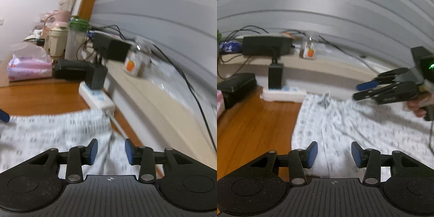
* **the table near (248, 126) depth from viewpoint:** 215 millimeters.
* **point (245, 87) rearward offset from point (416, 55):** 110 millimeters.
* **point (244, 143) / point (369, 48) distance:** 484 millimeters.
